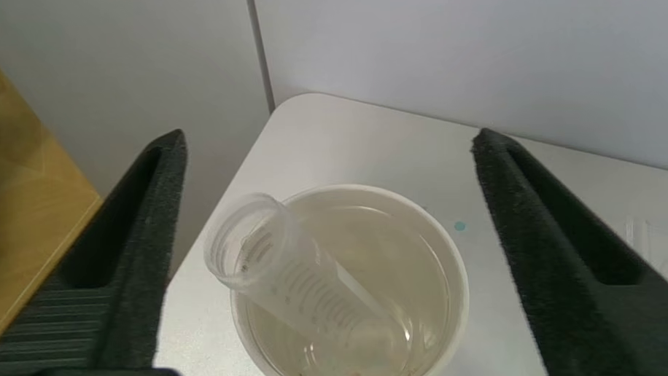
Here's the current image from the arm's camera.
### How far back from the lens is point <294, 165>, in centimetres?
Around 33.1 centimetres

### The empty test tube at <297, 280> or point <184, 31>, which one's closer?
The empty test tube at <297, 280>

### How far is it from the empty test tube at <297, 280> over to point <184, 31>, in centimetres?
Around 28.7 centimetres

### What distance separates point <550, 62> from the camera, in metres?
Around 0.277 metres

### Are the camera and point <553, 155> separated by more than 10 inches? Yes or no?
Yes

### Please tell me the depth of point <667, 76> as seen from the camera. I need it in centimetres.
Around 26.0 centimetres

